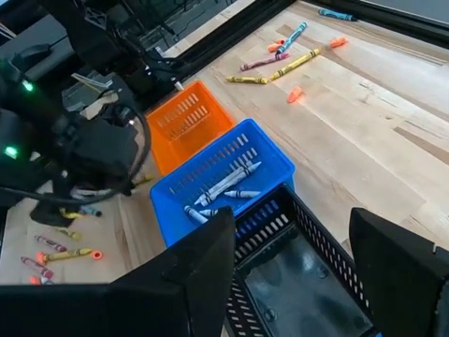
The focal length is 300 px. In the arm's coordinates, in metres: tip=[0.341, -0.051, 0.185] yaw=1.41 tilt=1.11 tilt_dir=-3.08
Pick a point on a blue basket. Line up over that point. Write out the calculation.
Blue basket: at (245, 146)
Spot straight below the gripper: (376, 334)
Error right in the image ≈ -0.110 m
Error up in the image ≈ 0.218 m
Image right, in the arm's axes = (cos(yaw), sin(yaw)) = (cos(1.41), sin(1.41)) = (0.160, 0.987)
Image up, in the arm's axes = (-sin(yaw), cos(yaw)) = (-0.987, 0.160)
Move = error right · image right + error up · image up = -0.110 · (0.160, 0.987) + 0.218 · (-0.987, 0.160) = (-0.233, -0.074) m
Target = tip + move = (0.341, -0.051) + (-0.233, -0.074) = (0.108, -0.125) m
Distance to move = √((-0.233)² + (-0.074)²) = 0.244 m
Lined up already (within 0.02 m)? 0.244 ≥ 0.02, so no
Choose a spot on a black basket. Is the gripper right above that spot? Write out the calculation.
Black basket: at (278, 223)
Spot straight below the gripper: (376, 334)
Error right in the image ≈ -0.077 m
Error up in the image ≈ 0.111 m
Image right, in the arm's axes = (cos(yaw), sin(yaw)) = (cos(1.41), sin(1.41)) = (0.160, 0.987)
Image up, in the arm's axes = (-sin(yaw), cos(yaw)) = (-0.987, 0.160)
Move = error right · image right + error up · image up = -0.077 · (0.160, 0.987) + 0.111 · (-0.987, 0.160) = (-0.122, -0.058) m
Target = tip + move = (0.341, -0.051) + (-0.122, -0.058) = (0.219, -0.109) m
Distance to move = √((-0.122)² + (-0.058)²) = 0.135 m
Lined up (within 0.02 m)? 0.135 ≥ 0.02, so no
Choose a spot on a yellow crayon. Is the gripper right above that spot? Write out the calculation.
Yellow crayon: at (296, 64)
Spot straight below the gripper: (376, 334)
Error right in the image ≈ -0.038 m
Error up in the image ≈ 0.396 m
Image right, in the arm's axes = (cos(yaw), sin(yaw)) = (cos(1.41), sin(1.41)) = (0.160, 0.987)
Image up, in the arm's axes = (-sin(yaw), cos(yaw)) = (-0.987, 0.160)
Move = error right · image right + error up · image up = -0.038 · (0.160, 0.987) + 0.396 · (-0.987, 0.160) = (-0.397, 0.026) m
Target = tip + move = (0.341, -0.051) + (-0.397, 0.026) = (-0.056, -0.025) m
Distance to move = √((-0.397)² + 0.026²) = 0.398 m
Lined up (within 0.02 m)? 0.398 ≥ 0.02, so no
